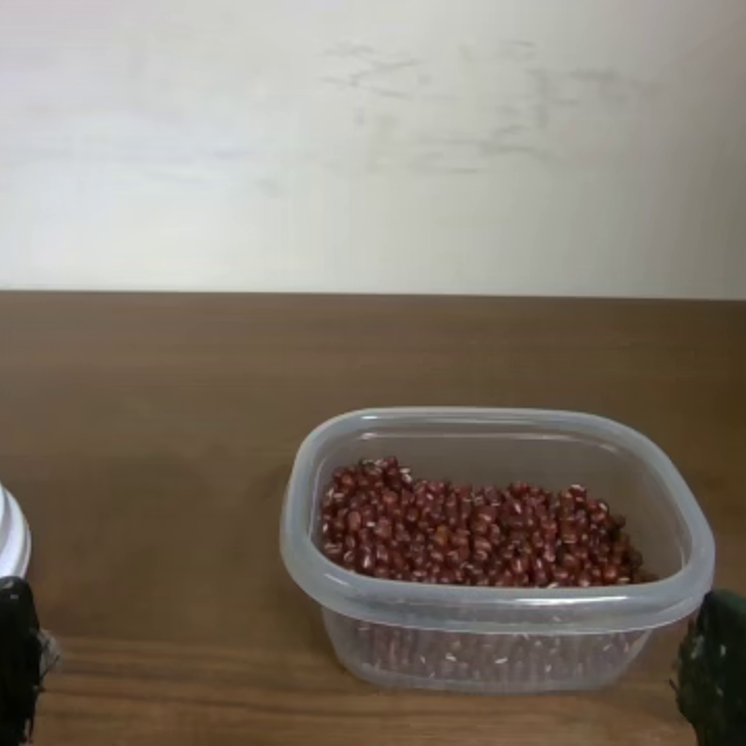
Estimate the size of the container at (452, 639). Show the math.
Actual span ≈ 15.6 cm
Edges: (282, 551), (713, 551)
Apparent span = 713 - 282 = 431 px
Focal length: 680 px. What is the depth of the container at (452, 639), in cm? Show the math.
Distance from the camera = focal length · actual span / apparent span = 680 · 15.6 / 431 = 24.6 cm
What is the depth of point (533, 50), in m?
0.528
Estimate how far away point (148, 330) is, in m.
0.561
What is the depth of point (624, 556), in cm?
28.5
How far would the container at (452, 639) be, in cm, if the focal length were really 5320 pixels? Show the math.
Distance from the camera = focal length · actual span / apparent span = 5320 · 15.6 / 431 = 192.6 cm
